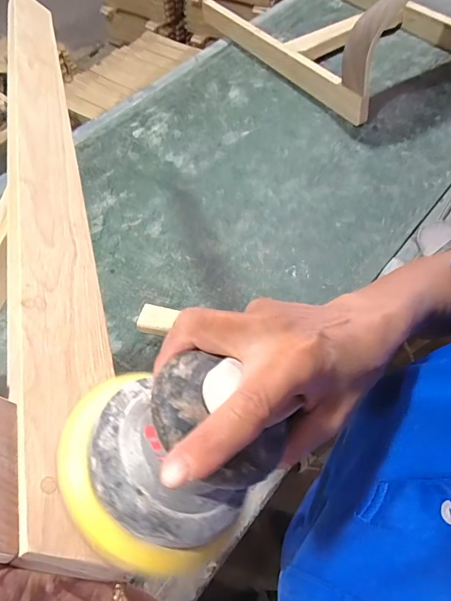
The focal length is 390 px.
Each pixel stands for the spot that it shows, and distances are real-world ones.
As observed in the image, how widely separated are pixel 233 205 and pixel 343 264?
283 millimetres

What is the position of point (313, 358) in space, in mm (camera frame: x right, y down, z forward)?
(40, 28, 183)

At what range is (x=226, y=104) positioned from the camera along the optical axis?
3.595 ft

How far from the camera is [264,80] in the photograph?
3.742 ft

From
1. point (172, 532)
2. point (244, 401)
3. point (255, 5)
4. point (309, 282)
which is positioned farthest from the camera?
point (255, 5)

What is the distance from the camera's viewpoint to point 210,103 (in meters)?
1.108

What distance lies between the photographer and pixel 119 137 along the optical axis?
3.303 ft

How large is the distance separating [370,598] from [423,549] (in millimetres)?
35

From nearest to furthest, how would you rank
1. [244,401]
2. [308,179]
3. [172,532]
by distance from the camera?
[244,401]
[172,532]
[308,179]

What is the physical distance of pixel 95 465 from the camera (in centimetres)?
18.9

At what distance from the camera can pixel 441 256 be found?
1.223ft

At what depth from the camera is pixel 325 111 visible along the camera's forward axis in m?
1.076

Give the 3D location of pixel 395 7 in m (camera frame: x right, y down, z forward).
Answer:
(0.415, -0.710, 1.074)

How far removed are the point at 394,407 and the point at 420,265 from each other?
0.508 feet

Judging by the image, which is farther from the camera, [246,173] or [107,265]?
[246,173]

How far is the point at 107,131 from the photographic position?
101.5 centimetres

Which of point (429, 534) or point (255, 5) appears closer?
point (429, 534)

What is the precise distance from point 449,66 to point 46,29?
1.214m

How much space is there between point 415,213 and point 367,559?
83.7 cm

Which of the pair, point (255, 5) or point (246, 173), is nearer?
point (246, 173)

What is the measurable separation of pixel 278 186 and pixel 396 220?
0.267m

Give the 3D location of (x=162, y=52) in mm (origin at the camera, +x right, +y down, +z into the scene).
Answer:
(-283, -1065, 1832)

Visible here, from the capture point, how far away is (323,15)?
139.2cm
